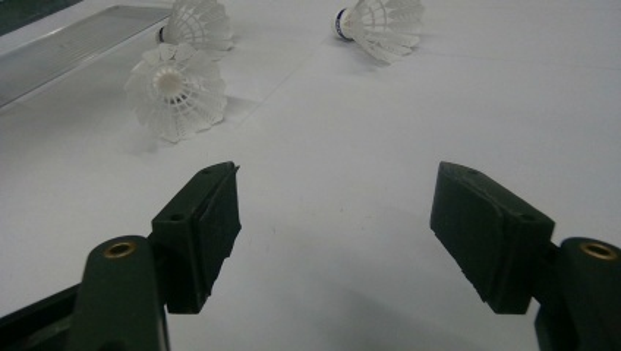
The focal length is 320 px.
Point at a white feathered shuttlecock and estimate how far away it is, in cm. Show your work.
Location: (175, 84)
Edge pixels: (137, 112), (218, 67)
Span in pixels = √((218 − 137)² + (112 − 67)²) = 93 px
Actual span ≈ 6.1 cm
Depth = focal length × actual span / span in pixels = 320 × 6.1 / 93 = 21.0 cm
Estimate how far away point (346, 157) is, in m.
0.190
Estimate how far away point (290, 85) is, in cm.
25.5
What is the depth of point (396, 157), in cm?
18.5
